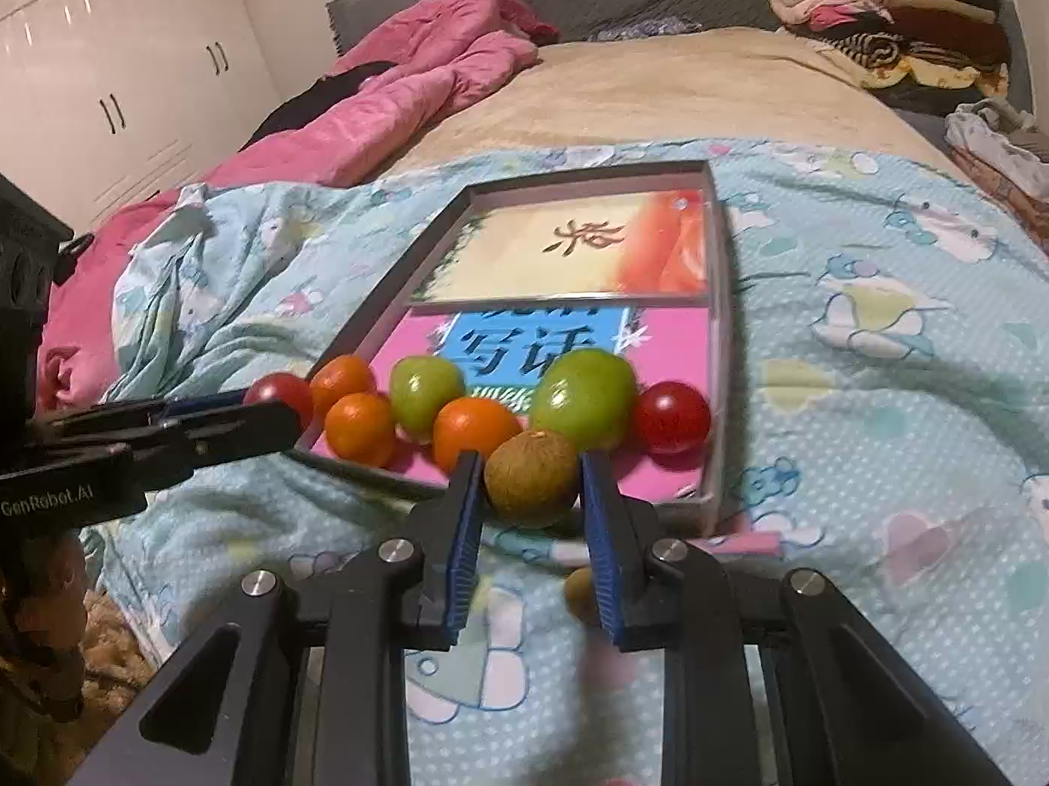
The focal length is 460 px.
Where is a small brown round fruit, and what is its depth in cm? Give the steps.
Location: (531, 477)
Edge pixels: (528, 525), (534, 430)
Apparent size = √((534 − 528)² + (525 − 430)²) = 95 px
Real size ≈ 2.4 cm
Depth = focal length × real size / apparent size = 460 × 2.4 / 95 = 11.6 cm
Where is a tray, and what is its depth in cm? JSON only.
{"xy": [720, 345], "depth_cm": 20.2}
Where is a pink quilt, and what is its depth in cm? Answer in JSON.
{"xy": [406, 98], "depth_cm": 77.1}
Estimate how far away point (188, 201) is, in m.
0.42
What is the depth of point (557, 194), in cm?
38.7
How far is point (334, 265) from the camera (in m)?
0.42
